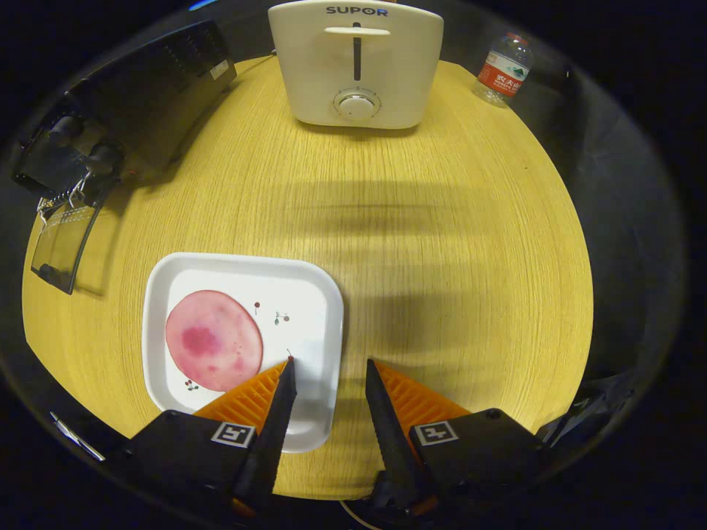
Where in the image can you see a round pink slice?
(213,341)

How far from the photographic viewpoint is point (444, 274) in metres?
0.162

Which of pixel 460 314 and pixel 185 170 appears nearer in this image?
pixel 460 314

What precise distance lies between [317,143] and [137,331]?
25.9cm

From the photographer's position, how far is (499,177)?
7.55 inches

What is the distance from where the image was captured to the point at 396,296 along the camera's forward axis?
157mm

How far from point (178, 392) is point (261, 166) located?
0.773ft

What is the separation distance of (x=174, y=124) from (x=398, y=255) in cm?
26.3

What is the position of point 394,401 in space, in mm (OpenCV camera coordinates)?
(21, 72, 94)

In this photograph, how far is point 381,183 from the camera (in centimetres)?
18.3

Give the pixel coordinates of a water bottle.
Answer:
(504,70)

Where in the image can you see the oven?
[135, 110]

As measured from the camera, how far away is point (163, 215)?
174mm

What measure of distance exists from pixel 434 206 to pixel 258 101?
0.263 metres

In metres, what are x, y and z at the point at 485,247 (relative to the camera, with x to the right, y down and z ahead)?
(0.104, -0.016, 0.169)

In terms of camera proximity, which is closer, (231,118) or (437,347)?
(437,347)

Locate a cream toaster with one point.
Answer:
(356, 66)

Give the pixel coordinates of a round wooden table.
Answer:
(445, 258)

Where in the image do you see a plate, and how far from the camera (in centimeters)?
(331, 294), 15.0 centimeters

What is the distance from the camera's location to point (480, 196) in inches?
7.21

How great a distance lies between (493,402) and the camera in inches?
5.27

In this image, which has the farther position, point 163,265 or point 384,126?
point 384,126

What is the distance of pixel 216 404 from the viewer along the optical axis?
78mm
